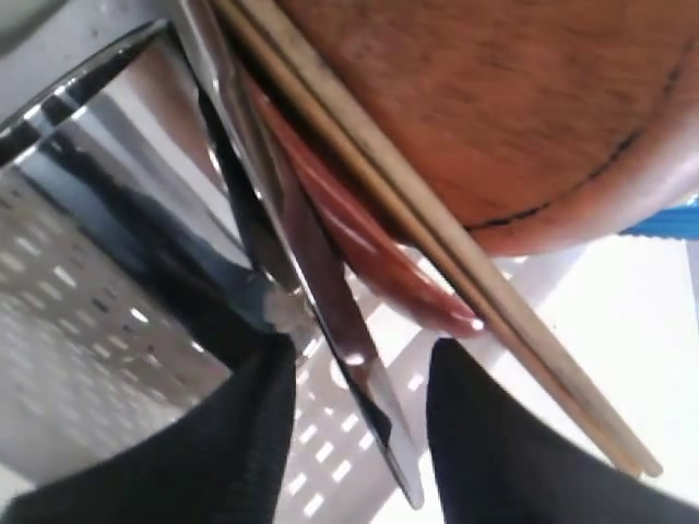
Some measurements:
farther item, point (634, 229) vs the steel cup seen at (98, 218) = point (634, 229)
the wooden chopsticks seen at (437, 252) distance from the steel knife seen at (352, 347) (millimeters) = 30
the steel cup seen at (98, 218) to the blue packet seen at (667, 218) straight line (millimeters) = 128
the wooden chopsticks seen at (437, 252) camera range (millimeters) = 126
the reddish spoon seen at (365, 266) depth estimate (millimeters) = 126
